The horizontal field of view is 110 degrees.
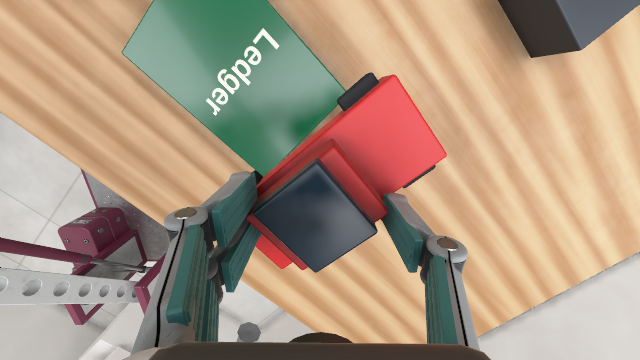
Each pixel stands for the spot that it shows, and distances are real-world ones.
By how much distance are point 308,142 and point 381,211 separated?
6.1 centimetres

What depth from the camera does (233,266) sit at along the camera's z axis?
0.344ft

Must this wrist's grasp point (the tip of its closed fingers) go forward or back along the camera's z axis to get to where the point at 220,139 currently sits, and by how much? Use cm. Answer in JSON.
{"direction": "forward", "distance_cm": 17.1}

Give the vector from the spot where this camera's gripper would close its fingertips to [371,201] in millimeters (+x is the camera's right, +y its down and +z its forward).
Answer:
(28, -10, -8)

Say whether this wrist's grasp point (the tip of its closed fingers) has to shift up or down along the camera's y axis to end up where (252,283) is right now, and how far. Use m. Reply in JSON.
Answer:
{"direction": "down", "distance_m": 0.170}

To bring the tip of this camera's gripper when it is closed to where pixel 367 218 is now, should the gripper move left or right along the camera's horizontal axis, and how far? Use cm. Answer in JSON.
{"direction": "right", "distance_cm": 2.5}

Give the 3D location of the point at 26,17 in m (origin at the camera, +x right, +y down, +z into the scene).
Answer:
(-0.349, -0.193, 0.271)

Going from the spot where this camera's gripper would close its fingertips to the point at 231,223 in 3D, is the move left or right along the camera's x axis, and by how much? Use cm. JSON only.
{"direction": "left", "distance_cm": 3.9}

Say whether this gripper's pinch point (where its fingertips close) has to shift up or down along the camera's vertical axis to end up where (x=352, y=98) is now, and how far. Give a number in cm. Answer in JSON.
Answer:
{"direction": "up", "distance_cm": 7.0}

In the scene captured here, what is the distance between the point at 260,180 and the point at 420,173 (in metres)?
0.107

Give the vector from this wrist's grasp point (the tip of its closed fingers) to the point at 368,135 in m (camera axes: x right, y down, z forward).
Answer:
(0.029, -0.047, 0.003)

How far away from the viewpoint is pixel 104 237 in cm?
89.5

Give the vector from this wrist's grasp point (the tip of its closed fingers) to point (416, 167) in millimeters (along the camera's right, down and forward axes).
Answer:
(60, -29, 10)

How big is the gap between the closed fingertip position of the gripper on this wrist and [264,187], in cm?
4.2

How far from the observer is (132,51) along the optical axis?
0.264 metres

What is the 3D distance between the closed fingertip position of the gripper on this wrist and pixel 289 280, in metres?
0.335

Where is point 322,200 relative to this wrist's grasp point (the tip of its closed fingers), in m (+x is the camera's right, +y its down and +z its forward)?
(0.001, -0.011, -0.017)

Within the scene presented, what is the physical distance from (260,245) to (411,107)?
0.437 feet

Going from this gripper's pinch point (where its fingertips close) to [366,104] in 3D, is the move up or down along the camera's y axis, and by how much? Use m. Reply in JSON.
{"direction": "up", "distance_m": 0.064}

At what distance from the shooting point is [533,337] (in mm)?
1417
